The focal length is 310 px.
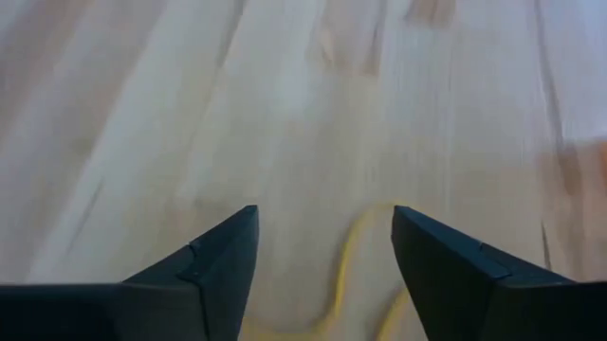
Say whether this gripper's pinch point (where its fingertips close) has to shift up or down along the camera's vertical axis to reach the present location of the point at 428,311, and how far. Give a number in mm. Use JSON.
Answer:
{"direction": "down", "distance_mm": 20}

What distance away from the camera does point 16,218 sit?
133mm

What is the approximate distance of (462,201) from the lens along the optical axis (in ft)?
0.491

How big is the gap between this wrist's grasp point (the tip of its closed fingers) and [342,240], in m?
0.034

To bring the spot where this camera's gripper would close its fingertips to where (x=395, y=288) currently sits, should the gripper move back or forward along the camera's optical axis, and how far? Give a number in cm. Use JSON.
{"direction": "forward", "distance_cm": 2.3}

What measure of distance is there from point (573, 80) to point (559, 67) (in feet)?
0.037

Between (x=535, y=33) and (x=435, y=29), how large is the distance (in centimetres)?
6.6

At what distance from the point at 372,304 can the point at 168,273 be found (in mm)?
96

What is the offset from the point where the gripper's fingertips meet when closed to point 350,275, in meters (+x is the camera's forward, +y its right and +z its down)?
(0.024, 0.010, 0.028)

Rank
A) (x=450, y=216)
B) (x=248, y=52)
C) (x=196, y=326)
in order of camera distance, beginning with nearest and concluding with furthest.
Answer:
(x=196, y=326)
(x=450, y=216)
(x=248, y=52)

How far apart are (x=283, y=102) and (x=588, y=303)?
142 mm

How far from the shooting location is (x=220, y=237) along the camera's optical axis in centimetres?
7.9

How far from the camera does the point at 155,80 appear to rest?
16.5 cm

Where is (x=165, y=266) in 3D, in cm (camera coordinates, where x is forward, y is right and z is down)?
(6.4, -2.8, 2.0)

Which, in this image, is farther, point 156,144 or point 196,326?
point 156,144

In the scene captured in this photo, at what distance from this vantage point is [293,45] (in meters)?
0.179

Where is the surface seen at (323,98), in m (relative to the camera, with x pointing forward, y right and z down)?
(0.167, 0.012, -0.038)

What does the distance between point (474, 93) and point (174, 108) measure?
165 mm

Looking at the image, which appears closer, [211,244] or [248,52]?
[211,244]

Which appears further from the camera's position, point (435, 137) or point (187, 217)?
point (435, 137)

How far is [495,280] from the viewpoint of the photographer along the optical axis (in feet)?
0.198

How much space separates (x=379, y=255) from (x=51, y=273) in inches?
5.44

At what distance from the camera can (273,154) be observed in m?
0.153

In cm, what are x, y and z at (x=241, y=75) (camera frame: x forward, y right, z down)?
(16.9, -3.3, -5.1)

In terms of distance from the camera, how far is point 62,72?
0.163 metres

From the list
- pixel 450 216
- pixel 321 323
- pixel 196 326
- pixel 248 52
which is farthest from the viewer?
pixel 248 52

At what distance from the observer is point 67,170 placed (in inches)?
5.62
